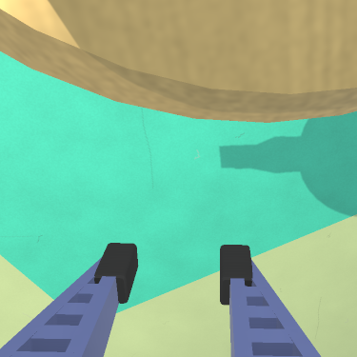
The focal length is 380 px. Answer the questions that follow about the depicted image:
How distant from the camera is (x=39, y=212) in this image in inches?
7.24

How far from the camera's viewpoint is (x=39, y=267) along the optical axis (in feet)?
0.671

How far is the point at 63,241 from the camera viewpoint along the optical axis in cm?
19.5

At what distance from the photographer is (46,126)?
158 millimetres

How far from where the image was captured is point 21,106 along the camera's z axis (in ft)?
0.502

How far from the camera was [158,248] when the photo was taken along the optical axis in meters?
0.201

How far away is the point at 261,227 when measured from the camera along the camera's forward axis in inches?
7.70

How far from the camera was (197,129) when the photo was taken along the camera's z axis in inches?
6.35

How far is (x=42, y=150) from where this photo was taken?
0.165 m
